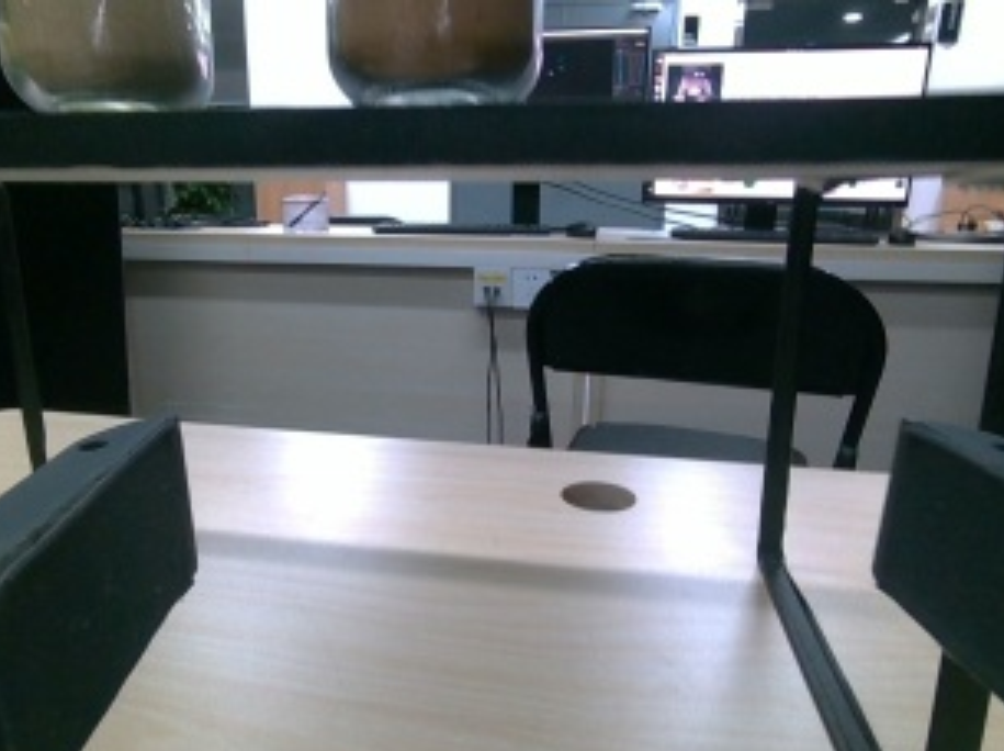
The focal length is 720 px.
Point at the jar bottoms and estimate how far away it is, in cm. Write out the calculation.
Location: (432, 41)
Endpoints: (327, 52), (541, 52)
Span in pixels = 541 - 327 = 214 px
Actual span ≈ 5.7 cm
Depth = focal length · actual span / span in pixels = 720 · 5.7 / 214 = 19.2 cm
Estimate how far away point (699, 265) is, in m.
0.832
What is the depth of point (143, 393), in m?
1.793
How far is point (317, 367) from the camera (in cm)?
169.1
